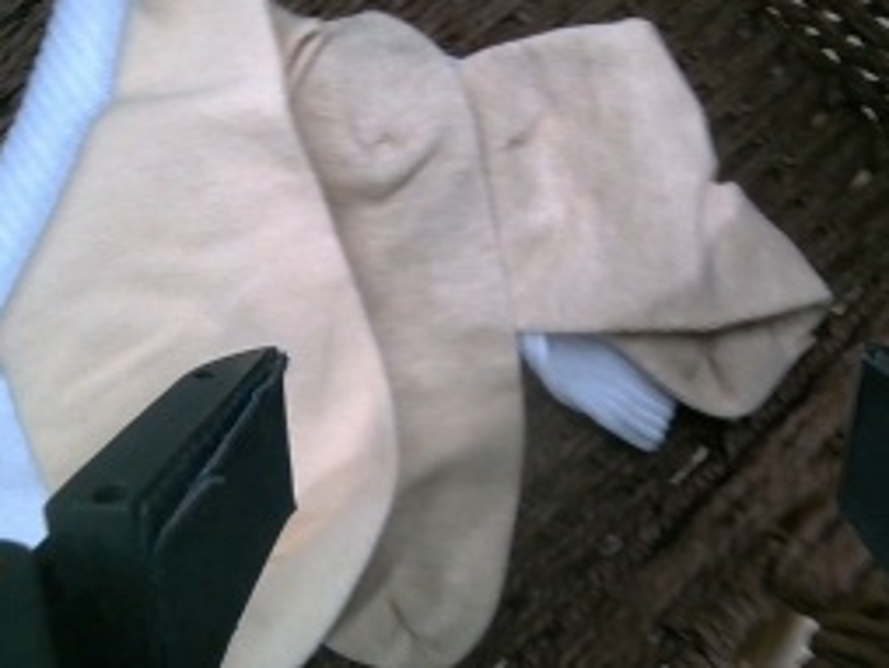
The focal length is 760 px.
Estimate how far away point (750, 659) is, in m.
0.145
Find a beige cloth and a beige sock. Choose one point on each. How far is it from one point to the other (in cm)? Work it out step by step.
Beige cloth: at (404, 215), depth ≈ 18.8 cm
Beige sock: at (187, 271), depth ≈ 16.9 cm
Offset in the image plane ≈ 4.9 cm
Depth offset = 18.8 − 16.9 = 1.9 cm
Straight-line distance = √(offset in the image plane² + depth offset²) = √(4.9² + 1.9²) = 5.3 cm
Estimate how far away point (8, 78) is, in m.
0.199
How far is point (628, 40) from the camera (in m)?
0.198
